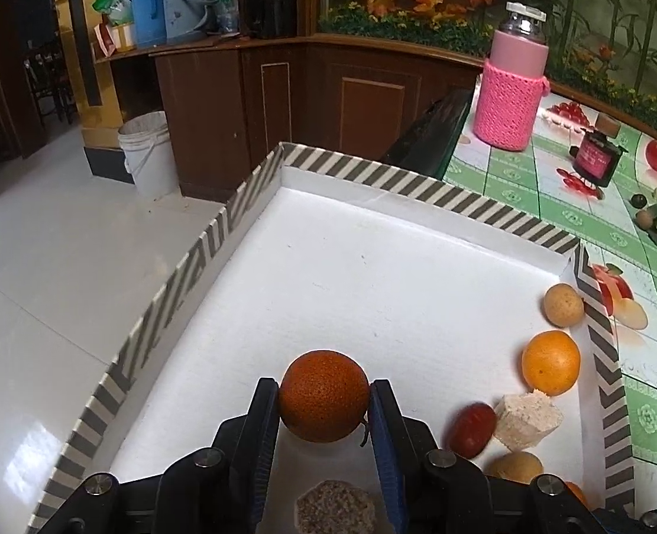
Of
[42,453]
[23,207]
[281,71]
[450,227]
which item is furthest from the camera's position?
[23,207]

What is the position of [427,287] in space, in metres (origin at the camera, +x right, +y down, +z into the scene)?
(0.058, 0.011, 0.209)

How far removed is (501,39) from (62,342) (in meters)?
1.423

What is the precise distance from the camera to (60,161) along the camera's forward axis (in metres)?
2.122

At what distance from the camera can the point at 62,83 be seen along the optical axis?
2.671 m

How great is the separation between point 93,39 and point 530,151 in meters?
1.827

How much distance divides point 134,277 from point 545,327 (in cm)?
137.9

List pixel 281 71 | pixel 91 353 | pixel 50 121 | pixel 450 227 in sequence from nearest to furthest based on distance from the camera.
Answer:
pixel 450 227
pixel 91 353
pixel 281 71
pixel 50 121

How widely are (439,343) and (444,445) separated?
0.056m

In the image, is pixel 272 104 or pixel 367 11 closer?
pixel 367 11

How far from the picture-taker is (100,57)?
1.259m

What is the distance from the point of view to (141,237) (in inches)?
56.16

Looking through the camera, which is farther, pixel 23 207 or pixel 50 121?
pixel 50 121

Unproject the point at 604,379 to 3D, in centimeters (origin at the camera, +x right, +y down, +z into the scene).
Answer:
(15.0, 5.6, 14.8)

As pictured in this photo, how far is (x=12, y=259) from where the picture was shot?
52.75 inches

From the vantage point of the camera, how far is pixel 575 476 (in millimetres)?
130

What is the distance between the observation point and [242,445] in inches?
3.17

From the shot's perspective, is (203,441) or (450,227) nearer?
(203,441)

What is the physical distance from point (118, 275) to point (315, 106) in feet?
3.305

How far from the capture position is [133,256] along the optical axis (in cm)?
134.3

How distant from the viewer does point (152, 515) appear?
0.192 feet

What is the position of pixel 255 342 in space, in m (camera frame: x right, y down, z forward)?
(-0.035, 0.036, 0.170)

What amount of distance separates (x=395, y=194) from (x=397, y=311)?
0.087 metres
